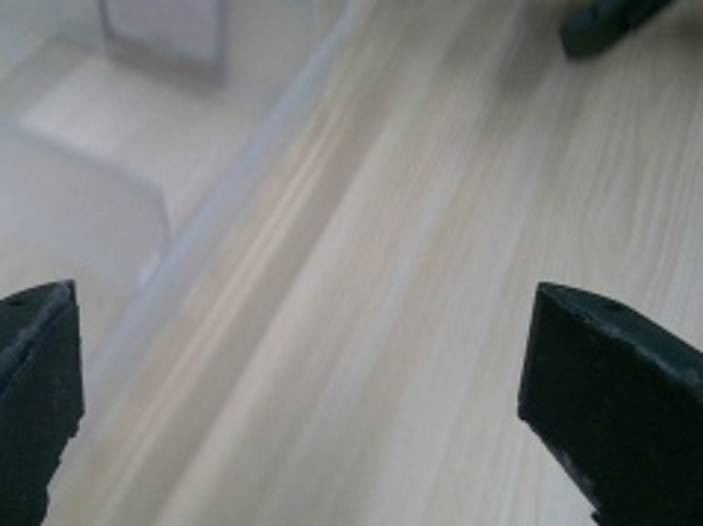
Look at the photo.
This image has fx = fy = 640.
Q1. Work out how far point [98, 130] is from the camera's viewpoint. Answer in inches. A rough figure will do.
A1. 10 inches.

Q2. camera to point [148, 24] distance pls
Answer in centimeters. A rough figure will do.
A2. 26 centimeters.

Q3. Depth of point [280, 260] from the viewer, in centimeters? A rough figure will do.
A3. 23 centimeters.

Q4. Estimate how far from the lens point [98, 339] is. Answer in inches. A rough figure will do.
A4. 8 inches.

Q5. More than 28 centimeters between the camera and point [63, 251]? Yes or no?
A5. No.

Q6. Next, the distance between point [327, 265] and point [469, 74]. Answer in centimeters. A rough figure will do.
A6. 13 centimeters.

